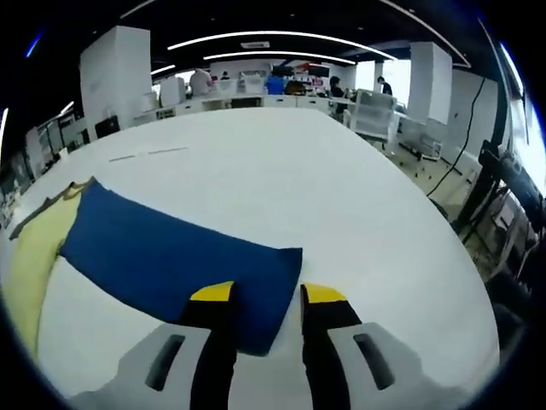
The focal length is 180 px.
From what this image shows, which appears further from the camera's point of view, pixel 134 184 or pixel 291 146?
pixel 291 146

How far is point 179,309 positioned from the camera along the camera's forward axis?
3.94 inches

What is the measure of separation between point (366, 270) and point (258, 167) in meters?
0.20

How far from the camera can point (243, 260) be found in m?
0.13

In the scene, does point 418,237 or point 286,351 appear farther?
point 418,237

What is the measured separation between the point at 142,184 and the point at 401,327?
36.5cm

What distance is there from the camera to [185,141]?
403 mm

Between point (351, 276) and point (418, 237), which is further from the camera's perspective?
point (418, 237)

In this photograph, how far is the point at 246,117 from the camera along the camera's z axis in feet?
1.98

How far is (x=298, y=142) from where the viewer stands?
36.4 cm

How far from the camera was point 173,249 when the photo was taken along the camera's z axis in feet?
0.46

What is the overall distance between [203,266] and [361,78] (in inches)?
260.10

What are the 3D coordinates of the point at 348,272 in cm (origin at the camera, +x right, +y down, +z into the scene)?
(6.2, 5.2, 12.7)

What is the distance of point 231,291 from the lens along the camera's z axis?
94mm

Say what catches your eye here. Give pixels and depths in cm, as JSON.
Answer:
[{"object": "blue sleeve", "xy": [171, 256], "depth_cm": 13.5}, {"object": "table", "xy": [342, 213], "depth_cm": 18.2}]

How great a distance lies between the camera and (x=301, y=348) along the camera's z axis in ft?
0.27

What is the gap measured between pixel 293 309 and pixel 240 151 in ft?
0.93

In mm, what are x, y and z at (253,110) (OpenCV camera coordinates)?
(-72, -442, 751)
